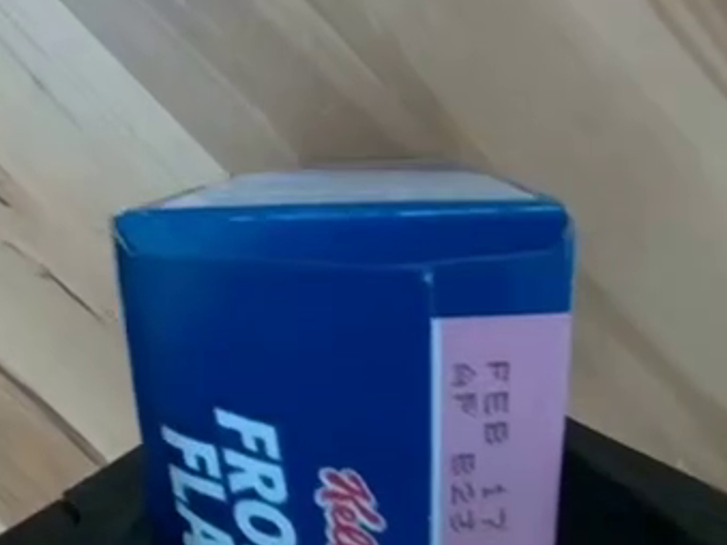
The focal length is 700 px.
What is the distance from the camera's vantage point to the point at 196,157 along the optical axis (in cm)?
18.4

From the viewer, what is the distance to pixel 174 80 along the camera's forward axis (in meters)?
0.18

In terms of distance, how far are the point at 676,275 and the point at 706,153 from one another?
31mm

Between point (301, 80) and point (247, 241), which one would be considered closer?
point (247, 241)

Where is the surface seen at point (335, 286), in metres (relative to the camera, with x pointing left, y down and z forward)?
(0.003, 0.001, 0.063)

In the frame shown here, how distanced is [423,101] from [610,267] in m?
0.06

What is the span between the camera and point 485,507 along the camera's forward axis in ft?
0.22

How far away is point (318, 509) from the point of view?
0.07 metres

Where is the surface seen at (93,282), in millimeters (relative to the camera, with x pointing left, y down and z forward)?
(77, 3, 192)

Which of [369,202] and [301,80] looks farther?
[301,80]

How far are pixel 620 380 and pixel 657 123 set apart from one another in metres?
0.07

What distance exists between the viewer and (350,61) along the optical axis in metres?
0.18

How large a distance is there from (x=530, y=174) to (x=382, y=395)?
127mm

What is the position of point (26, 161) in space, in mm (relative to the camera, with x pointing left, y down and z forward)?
(93, -30, 187)

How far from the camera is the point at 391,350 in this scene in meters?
0.06

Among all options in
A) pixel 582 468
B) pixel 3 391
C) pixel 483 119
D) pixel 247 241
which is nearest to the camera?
pixel 247 241

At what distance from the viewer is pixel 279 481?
67 millimetres

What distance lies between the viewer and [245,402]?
0.217 ft

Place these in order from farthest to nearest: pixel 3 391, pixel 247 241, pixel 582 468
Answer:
pixel 3 391
pixel 582 468
pixel 247 241

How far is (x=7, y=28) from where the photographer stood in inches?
7.09

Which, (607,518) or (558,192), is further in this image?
(558,192)

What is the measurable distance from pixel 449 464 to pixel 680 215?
0.452 ft

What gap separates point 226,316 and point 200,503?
0.81 inches
